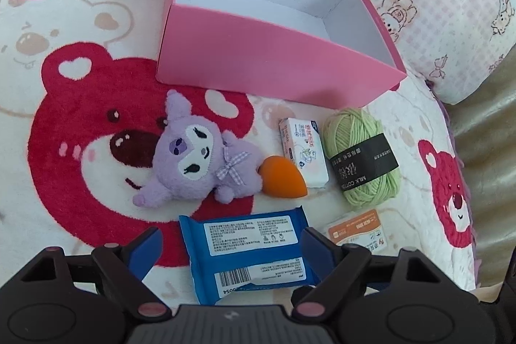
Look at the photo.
If the image is cropped to the columns between its right edge and the purple plush's center, is the orange sponge's center inside the crop?
Answer:
Yes.
A scan reads the image's pixels row by row starting from the top. Which does it reach first, the orange sponge or the blue wipes pack?
Answer:
The orange sponge.
If the photo were rotated 180 degrees, which side of the purple plush would the orange sponge be on, right or left?
Answer:
Left.
